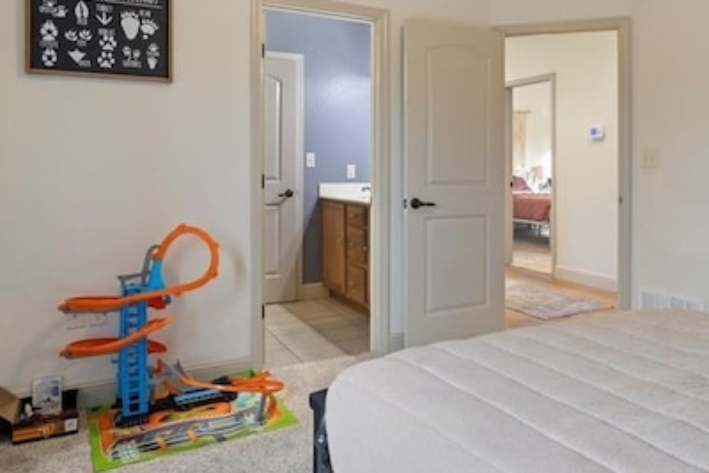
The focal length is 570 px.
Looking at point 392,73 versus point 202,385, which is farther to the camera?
point 392,73

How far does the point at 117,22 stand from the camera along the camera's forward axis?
275 cm

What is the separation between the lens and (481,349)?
4.94ft

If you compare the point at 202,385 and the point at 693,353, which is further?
the point at 202,385

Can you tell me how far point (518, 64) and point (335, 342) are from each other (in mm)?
4022

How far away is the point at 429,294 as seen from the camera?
11.6 ft

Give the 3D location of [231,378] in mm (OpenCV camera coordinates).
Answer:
(-621, 720, 3128)

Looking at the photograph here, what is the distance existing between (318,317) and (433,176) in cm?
152

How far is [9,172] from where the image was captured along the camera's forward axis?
105 inches

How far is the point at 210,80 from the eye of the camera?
298 centimetres

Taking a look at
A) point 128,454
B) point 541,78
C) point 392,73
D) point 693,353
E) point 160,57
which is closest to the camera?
point 693,353

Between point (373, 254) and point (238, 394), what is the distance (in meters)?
1.12

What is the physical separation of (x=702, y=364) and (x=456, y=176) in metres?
2.34

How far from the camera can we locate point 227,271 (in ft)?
10.2

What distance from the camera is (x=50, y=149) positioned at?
8.91 feet

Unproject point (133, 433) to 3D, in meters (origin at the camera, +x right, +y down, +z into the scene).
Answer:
(-0.90, 0.80, 2.56)

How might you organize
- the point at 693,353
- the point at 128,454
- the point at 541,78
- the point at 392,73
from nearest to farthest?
the point at 693,353 → the point at 128,454 → the point at 392,73 → the point at 541,78

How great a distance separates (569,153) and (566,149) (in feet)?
0.19

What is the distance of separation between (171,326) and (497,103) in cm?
236

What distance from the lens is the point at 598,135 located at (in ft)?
17.0

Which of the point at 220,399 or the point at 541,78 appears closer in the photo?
the point at 220,399

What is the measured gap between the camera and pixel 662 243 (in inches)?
132

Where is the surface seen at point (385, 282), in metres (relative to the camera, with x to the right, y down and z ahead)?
(0.20, 0.27, 3.52)
